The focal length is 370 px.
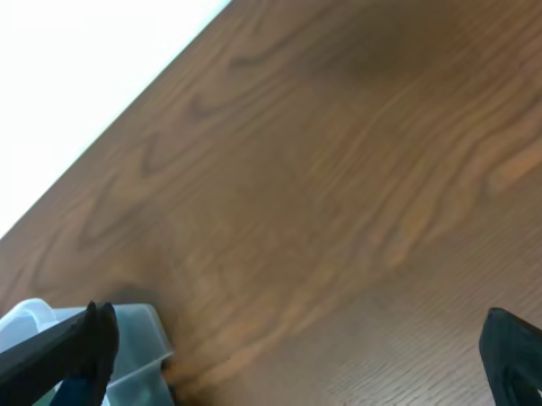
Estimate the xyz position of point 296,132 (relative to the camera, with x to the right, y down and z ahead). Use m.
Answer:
(0.027, -0.073, 0.378)

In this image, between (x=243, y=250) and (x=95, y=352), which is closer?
(x=95, y=352)

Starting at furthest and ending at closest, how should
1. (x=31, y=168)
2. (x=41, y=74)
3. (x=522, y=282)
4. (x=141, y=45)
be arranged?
(x=31, y=168), (x=141, y=45), (x=41, y=74), (x=522, y=282)

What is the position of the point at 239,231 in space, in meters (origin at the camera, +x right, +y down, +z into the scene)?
(-0.032, 0.031, 0.394)

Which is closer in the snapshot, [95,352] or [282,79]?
[95,352]

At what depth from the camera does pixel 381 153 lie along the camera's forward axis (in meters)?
0.336

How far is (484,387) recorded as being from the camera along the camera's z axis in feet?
0.913

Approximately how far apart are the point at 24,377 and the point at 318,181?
312 mm

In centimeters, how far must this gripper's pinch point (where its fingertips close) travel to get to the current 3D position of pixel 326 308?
26.1

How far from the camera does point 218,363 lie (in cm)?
38.8

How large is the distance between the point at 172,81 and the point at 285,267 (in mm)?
270

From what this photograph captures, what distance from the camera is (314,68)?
0.377m

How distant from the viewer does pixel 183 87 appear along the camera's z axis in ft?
1.479

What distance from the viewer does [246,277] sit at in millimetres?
385

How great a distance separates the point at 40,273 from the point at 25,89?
263mm

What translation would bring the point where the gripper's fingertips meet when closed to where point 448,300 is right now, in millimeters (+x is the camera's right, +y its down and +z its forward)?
(143, 48, 202)

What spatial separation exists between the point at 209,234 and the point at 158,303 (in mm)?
104

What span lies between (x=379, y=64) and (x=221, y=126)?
18.3 cm

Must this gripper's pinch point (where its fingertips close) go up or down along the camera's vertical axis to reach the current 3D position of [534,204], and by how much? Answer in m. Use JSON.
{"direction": "up", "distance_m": 0.033}

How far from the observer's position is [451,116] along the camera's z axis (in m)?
0.312

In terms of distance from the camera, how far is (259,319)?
37.3cm

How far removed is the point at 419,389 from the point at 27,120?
1.577 feet

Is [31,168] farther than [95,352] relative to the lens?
Yes

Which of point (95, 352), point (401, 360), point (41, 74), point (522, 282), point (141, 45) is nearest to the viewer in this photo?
point (95, 352)

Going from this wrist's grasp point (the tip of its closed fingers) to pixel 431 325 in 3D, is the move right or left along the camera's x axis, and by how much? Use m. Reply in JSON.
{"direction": "right", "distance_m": 0.130}

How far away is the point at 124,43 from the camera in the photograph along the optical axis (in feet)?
1.338

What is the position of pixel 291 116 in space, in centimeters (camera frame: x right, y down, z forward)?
(2.3, -9.0, 38.2)
